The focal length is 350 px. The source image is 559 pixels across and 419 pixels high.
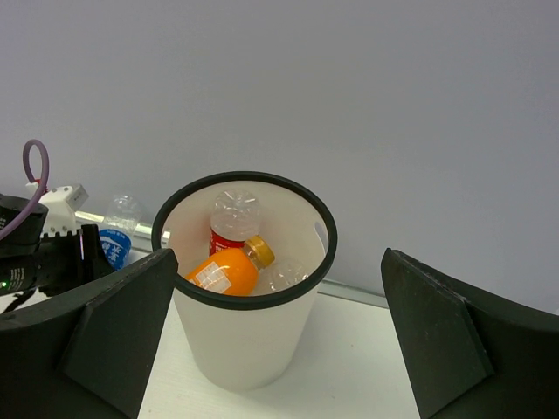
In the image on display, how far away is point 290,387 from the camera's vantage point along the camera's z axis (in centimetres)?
47.9

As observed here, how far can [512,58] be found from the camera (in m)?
0.345

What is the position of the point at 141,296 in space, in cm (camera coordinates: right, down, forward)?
(-4.5, 3.0, 11.5)

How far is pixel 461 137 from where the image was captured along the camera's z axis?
411 mm

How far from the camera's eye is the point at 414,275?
111mm

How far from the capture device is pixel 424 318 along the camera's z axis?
0.104 meters

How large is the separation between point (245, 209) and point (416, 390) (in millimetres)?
345

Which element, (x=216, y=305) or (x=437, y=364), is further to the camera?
(x=216, y=305)

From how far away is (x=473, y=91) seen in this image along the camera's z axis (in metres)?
0.374

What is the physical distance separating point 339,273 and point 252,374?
255 mm

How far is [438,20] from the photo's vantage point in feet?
1.112

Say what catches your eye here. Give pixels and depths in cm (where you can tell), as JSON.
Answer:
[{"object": "clear bottle", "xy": [283, 278]}, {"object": "red-label bottle", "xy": [231, 228], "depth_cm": 43.0}, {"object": "short orange bottle", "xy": [223, 273], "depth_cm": 38.1}]

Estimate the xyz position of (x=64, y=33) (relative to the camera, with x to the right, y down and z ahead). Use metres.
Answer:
(-0.277, -0.228, 0.444)

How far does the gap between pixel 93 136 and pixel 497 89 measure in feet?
1.854

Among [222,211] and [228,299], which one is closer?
[228,299]

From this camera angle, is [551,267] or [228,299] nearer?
[228,299]

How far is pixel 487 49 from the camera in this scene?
34.5cm

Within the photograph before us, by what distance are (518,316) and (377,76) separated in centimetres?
36.6
